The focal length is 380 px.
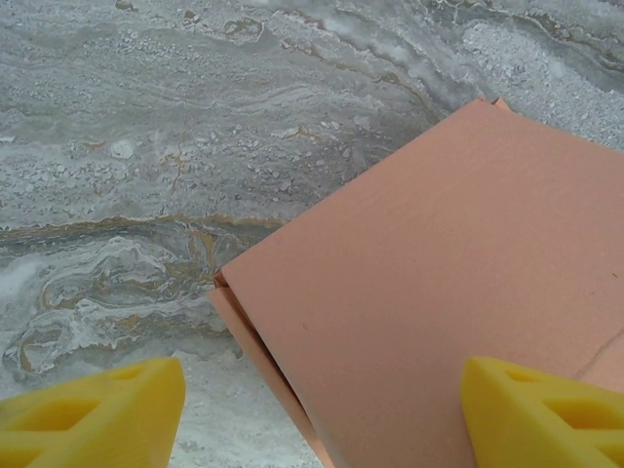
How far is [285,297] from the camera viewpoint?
0.432ft

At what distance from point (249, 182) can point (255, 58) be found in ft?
0.238

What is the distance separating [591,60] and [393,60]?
0.136m

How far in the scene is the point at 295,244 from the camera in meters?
0.145

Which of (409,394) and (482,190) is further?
(482,190)

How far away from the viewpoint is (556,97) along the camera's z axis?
0.776ft

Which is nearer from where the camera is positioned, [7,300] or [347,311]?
[347,311]

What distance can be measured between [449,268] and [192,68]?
0.551 ft

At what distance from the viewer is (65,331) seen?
170mm

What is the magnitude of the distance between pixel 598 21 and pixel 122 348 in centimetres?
34.8

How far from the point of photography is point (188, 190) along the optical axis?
191mm

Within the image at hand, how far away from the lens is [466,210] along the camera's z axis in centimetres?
13.9

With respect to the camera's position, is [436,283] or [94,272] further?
[94,272]

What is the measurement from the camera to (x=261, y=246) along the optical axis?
0.483 feet

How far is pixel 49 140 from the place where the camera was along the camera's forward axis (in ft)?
0.606

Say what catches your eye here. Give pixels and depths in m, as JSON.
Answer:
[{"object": "box", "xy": [439, 273], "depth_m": 0.126}]

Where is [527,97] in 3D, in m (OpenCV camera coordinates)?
(0.130, -0.085, 0.234)

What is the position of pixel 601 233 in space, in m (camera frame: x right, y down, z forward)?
(0.093, 0.000, 0.123)
